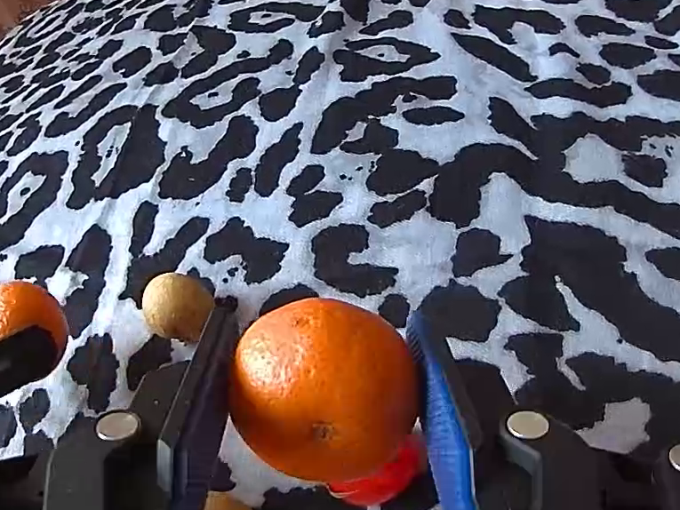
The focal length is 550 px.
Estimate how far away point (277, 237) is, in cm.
22.6
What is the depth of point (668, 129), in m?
0.197
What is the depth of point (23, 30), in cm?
50.8
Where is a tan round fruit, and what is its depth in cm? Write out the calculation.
Position in the image: (176, 303)
Edge pixels: (165, 337), (186, 275)
Size in the image = sqrt((186 - 165)**2 + (337 - 275)**2) = 65 px
True size ~ 2.4 cm
Depth = focal length * true size / size in the image = 550 * 2.4 / 65 = 20.3 cm
